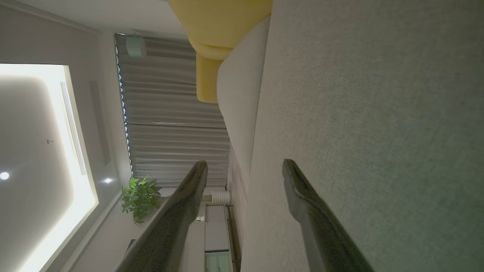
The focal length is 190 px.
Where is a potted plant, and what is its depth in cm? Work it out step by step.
Pixel: (140, 195)
Edge pixels: (126, 212), (155, 179)
Apparent span = sqrt((155 - 126)^2 + (212 - 179)^2) = 44 px
True span: about 76.7 cm
Distance from the camera = focal length * true span / apparent span = 190 * 76.7 / 44 = 331.2 cm
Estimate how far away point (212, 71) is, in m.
2.611
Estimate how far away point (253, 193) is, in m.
0.387
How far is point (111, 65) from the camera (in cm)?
310.8
